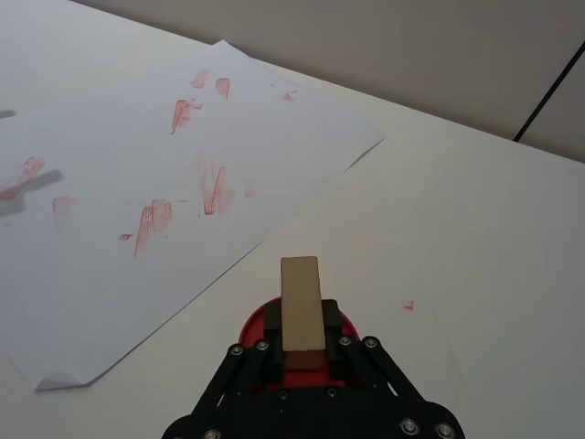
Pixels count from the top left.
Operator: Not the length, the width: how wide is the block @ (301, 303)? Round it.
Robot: The real-world width of the block @ (301, 303) is close to 2 centimeters.
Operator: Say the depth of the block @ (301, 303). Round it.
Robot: The distance from the camera to the block @ (301, 303) is 16 centimeters.
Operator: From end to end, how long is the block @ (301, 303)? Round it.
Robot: Measured along its longest side, the block @ (301, 303) is about 5 centimeters.
